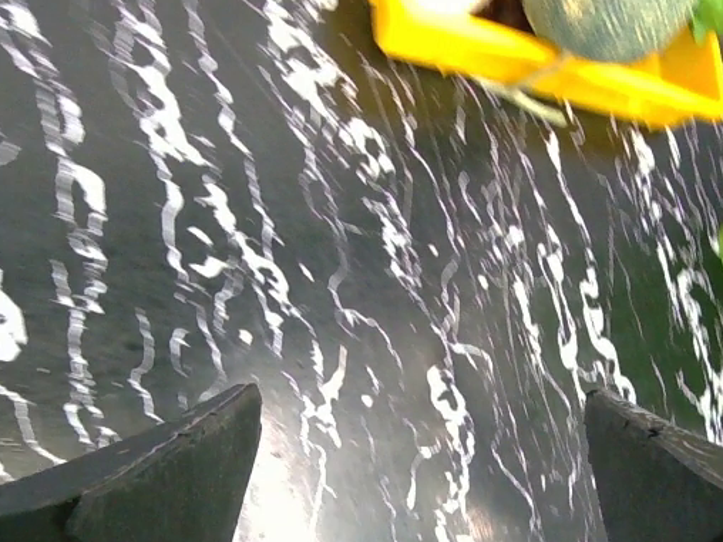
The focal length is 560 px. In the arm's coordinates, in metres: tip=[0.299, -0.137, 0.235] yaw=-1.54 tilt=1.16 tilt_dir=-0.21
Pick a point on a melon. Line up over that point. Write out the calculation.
Melon: pixel (615, 22)
Where the gripper would land: (247, 428)
Gap right in the image ≈ 0.183 m
Gap up in the image ≈ 0.261 m
Image right, in the arm's axes = (cos(yaw), sin(yaw)) = (cos(-1.54), sin(-1.54)) = (0.031, -1.000)
Image up, in the arm's axes = (-sin(yaw), cos(yaw)) = (1.000, 0.031)
Move = gap right * image right + gap up * image up = 0.183 * (0.031, -1.000) + 0.261 * (1.000, 0.031) = (0.267, -0.175) m
Target = tip + move = (0.299, -0.137) + (0.267, -0.175) = (0.566, -0.312) m
Distance to move = sqrt(0.267^2 + (-0.175)^2) = 0.319 m
Lined up before moving (within 0.02 m)? 0.319 >= 0.02, so no
